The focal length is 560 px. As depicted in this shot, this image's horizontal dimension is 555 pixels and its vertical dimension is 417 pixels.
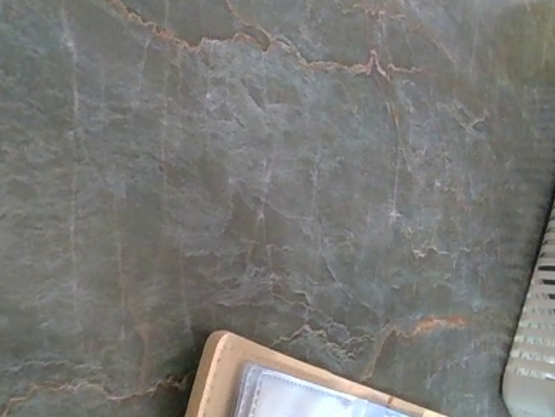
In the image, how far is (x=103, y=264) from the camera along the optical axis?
0.11 meters

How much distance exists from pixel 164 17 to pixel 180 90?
0.01 m

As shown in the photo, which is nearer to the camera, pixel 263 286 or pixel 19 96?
pixel 19 96

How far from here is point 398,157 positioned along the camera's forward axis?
8.18 inches

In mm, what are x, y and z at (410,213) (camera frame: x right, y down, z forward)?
(49, 2, 217)

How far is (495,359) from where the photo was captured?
0.993 feet

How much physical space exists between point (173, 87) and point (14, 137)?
0.04 m

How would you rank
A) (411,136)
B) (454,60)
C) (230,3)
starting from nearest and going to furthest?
(230,3), (411,136), (454,60)

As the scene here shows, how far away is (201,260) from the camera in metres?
0.13

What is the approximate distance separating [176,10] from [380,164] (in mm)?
97

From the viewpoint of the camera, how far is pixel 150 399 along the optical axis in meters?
0.12

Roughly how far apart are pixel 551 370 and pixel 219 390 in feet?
0.78

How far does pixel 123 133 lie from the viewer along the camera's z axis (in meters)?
0.11

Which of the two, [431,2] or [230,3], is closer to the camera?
[230,3]

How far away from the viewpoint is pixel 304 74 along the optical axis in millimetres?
162

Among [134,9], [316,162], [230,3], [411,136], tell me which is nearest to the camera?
[134,9]

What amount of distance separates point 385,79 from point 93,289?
0.432 ft

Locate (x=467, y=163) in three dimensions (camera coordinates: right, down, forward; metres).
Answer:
(0.083, -0.019, 0.261)

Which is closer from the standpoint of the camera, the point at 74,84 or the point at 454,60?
the point at 74,84

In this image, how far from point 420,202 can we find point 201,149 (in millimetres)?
118

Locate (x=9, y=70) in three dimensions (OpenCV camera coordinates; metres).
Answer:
(-0.046, -0.024, 0.093)

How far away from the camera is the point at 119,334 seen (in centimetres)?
11.1

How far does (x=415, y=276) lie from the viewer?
22.3 centimetres
